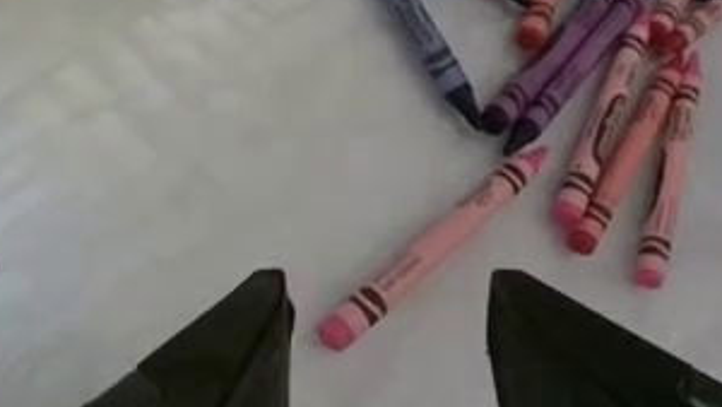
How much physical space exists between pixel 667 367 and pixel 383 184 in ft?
0.456

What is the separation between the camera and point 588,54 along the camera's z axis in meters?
0.254

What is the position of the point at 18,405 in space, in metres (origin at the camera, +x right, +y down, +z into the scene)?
(-0.070, 0.041, 0.156)

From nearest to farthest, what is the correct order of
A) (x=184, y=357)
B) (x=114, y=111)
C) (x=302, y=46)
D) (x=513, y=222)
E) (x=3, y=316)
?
1. (x=184, y=357)
2. (x=3, y=316)
3. (x=114, y=111)
4. (x=302, y=46)
5. (x=513, y=222)

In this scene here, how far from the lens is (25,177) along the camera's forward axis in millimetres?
167

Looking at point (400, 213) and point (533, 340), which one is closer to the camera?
point (533, 340)

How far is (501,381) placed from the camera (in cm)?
10.1

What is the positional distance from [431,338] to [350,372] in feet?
0.087

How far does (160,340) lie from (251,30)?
84 millimetres

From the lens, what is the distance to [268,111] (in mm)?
201

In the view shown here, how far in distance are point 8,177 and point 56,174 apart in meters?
0.010

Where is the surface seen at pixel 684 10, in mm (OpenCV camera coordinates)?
(120, -72, 293)

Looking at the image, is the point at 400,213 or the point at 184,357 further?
the point at 400,213

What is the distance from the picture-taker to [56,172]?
171 mm

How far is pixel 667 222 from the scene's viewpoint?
0.824ft

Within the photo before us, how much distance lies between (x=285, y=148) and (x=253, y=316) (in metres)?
0.115

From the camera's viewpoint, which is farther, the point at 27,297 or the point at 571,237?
the point at 571,237

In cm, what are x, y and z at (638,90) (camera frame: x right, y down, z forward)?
(9.4, -3.8, 26.8)

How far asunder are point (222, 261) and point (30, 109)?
56mm

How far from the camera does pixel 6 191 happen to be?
164mm

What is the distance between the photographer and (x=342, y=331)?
0.191m

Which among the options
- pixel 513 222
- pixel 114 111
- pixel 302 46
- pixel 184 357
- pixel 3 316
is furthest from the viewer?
pixel 513 222

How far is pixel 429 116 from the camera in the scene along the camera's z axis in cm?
22.7
